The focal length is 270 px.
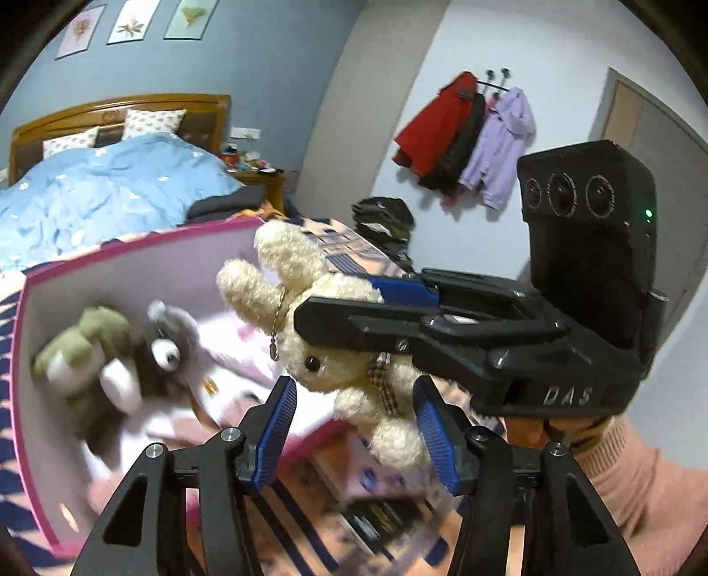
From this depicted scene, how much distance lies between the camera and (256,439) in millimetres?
74

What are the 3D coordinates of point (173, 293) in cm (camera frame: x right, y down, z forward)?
(-20.2, -2.0, 25.4)

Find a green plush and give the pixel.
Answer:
(84,341)

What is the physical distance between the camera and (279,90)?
151.4 centimetres

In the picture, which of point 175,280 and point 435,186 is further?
point 435,186

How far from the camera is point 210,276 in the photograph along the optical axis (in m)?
0.281

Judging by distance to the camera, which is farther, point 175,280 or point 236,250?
point 236,250

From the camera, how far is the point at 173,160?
1.011 meters

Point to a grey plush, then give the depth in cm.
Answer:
[164,346], 18.0 cm

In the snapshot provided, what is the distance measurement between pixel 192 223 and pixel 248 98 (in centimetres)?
160.1

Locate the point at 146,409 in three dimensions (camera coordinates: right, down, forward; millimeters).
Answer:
(-185, 86, 177)

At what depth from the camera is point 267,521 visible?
15.9 cm

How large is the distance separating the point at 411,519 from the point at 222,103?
222.2 centimetres

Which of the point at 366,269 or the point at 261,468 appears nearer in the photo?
the point at 261,468

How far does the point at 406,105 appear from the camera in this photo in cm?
137.2

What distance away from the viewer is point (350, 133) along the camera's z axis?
5.600 ft

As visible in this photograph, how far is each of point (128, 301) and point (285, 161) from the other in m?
2.267

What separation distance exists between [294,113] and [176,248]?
86.24 inches

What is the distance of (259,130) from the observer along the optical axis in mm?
1693
